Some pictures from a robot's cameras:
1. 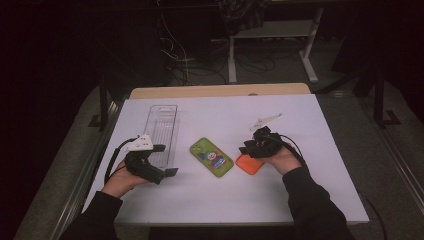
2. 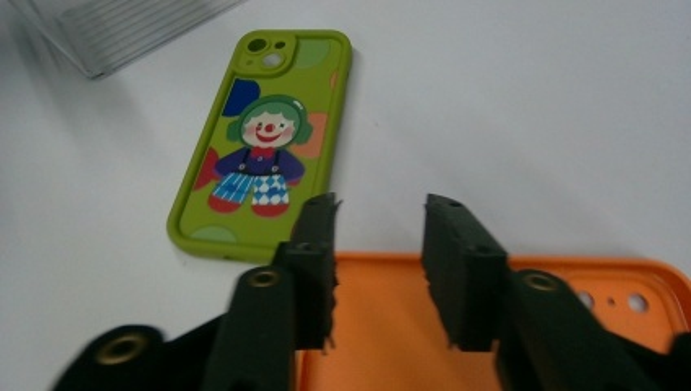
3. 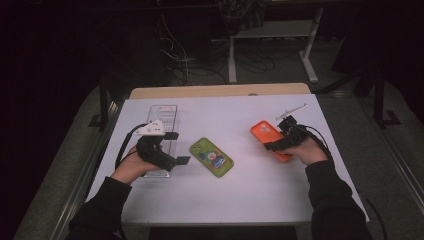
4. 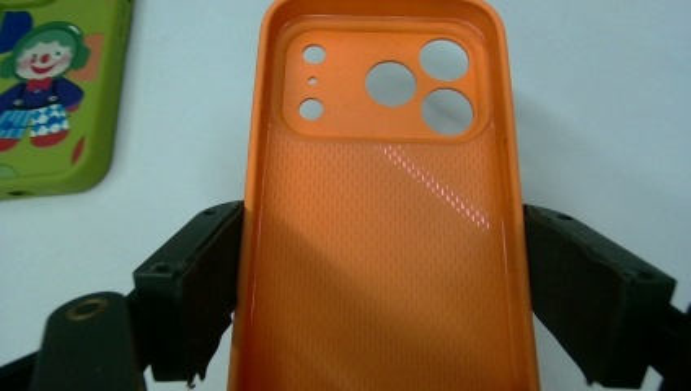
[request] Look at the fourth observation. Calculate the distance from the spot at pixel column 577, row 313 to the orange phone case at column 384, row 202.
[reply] 2 inches
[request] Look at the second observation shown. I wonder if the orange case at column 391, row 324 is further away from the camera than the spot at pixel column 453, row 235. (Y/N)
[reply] Y
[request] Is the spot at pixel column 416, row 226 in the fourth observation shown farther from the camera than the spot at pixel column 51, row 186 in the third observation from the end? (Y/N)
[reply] N
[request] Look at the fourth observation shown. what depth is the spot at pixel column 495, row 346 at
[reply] 3 inches
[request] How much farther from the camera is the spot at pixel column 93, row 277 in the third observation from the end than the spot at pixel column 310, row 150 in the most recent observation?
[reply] 3 inches
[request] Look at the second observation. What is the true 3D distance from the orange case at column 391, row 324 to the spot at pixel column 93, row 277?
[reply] 6 inches
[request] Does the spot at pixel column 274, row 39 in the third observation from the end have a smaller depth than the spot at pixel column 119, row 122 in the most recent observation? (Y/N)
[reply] N
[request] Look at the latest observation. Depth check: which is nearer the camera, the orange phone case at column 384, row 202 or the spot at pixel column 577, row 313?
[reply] the spot at pixel column 577, row 313
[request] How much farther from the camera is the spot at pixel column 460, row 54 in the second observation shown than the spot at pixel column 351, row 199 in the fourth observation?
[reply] 5 inches
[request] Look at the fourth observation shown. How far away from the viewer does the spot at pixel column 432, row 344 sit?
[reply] 3 inches
